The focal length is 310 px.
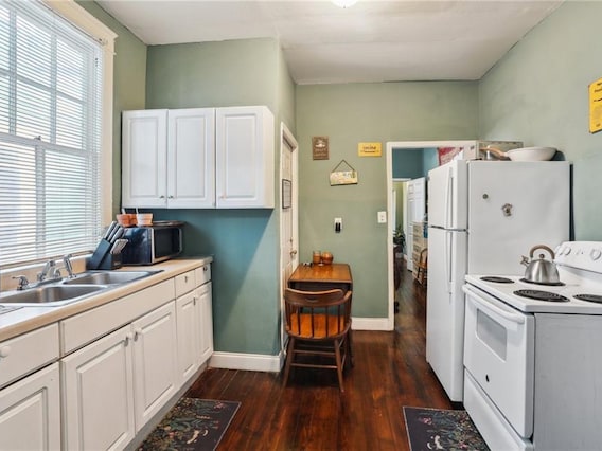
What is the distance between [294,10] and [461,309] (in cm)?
234

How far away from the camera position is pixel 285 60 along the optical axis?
9.66ft

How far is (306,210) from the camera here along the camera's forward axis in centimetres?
349

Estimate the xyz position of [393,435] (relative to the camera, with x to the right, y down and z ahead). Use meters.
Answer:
(0.54, 1.22, 1.80)

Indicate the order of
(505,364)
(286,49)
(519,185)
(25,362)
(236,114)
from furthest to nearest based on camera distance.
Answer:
1. (286,49)
2. (236,114)
3. (519,185)
4. (505,364)
5. (25,362)

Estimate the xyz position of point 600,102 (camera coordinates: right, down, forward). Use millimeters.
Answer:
(1712, -705, 1722)

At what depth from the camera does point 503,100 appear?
278cm

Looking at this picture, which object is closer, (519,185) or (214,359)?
(519,185)

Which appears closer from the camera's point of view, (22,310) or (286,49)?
(22,310)

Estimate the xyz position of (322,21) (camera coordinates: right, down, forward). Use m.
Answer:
(0.17, -1.53, 2.35)

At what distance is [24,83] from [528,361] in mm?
2846

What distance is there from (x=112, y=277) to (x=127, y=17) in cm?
186

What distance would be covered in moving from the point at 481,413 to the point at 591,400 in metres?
0.58

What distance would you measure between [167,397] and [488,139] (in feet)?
11.5

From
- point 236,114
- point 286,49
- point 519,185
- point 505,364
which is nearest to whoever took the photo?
point 505,364

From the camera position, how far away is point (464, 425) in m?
1.87

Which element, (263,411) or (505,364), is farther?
(263,411)

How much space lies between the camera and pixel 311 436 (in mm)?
1803

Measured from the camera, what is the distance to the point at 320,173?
346 centimetres

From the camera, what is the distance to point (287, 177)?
10.3ft

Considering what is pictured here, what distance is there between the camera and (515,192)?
6.34 ft

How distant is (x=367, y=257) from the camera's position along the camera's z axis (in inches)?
134

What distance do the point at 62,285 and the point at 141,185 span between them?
0.93 meters
